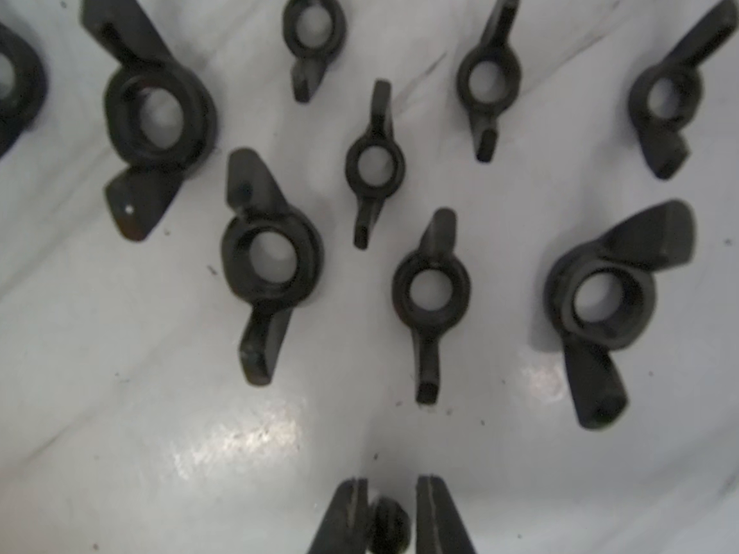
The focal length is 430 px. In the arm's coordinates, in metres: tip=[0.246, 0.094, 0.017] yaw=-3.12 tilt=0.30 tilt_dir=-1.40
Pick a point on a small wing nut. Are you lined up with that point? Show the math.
Small wing nut: at (387, 529)
Where the gripper would land: (399, 483)
Error right in the picture ~ -0.002 m
Error up in the picture ~ -0.008 m
Picture right, in the arm's axes = (cos(yaw), sin(yaw)) = (cos(-3.12), sin(-3.12)) = (-1.000, -0.022)
Picture up, in the arm's axes = (-sin(yaw), cos(yaw)) = (0.022, -1.000)
Move = error right * picture right + error up * picture up = -0.002 * (-1.000, -0.022) + (-0.008) * (0.022, -1.000) = (0.002, 0.008) m
Goal = tip + move = (0.246, 0.094) + (0.002, 0.008) = (0.248, 0.102) m
Length of the move = sqrt(0.002**2 + 0.008**2) = 0.008 m
Lined up (within 0.02 m)? 0.008 < 0.02, so yes
